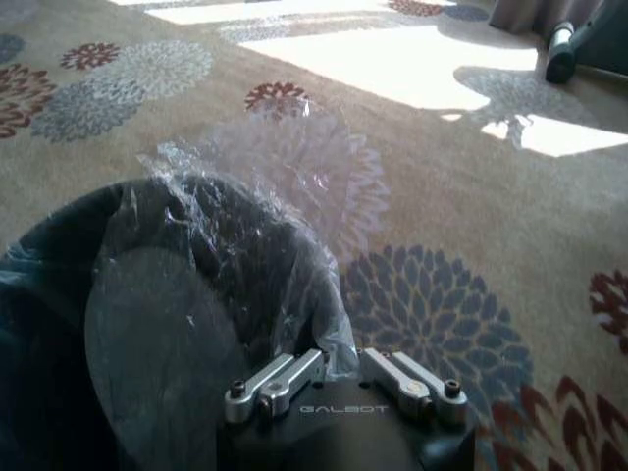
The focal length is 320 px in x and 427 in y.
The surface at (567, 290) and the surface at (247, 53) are 121.2 cm apart.
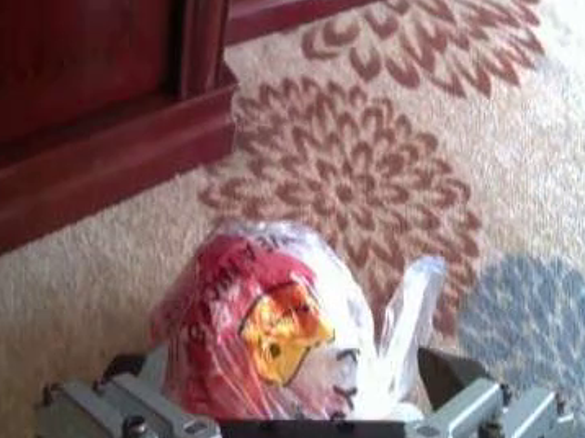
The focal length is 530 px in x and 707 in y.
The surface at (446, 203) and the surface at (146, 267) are 32.9 cm apart.
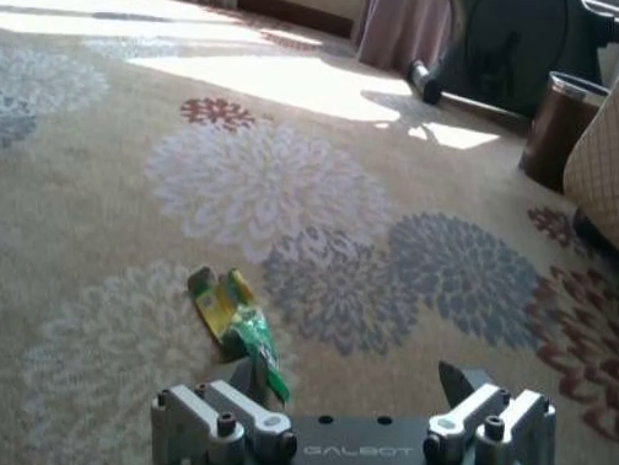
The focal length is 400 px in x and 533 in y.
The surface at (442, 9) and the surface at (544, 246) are 145.9 cm apart.
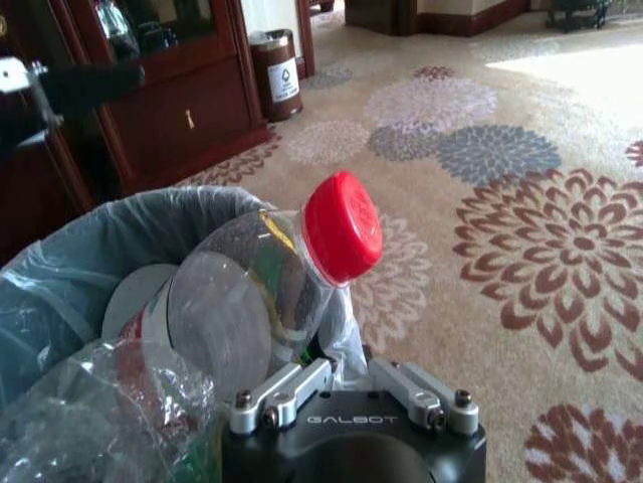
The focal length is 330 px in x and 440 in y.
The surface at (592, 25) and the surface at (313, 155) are 176.3 cm apart.
